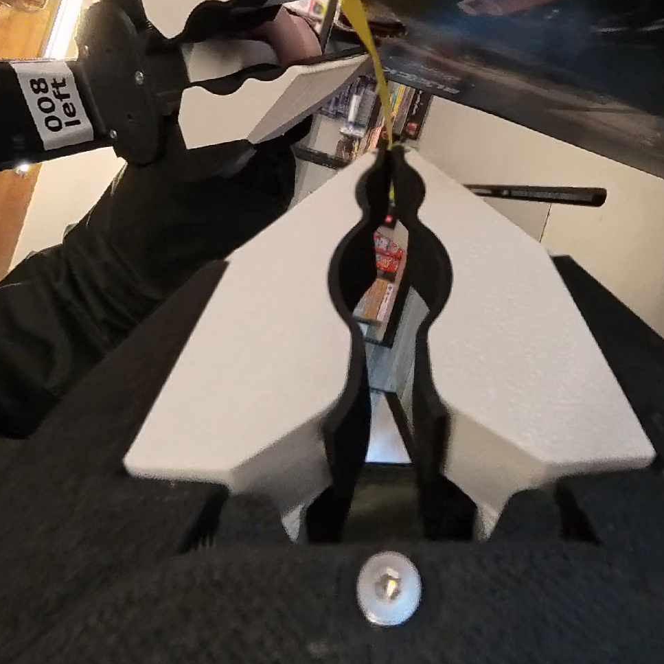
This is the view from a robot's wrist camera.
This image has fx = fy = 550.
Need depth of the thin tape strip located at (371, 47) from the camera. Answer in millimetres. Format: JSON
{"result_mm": 133}
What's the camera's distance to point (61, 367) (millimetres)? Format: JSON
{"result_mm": 444}
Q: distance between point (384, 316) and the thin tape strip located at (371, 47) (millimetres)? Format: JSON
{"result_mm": 4155}
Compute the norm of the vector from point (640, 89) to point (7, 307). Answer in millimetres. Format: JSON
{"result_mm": 454}
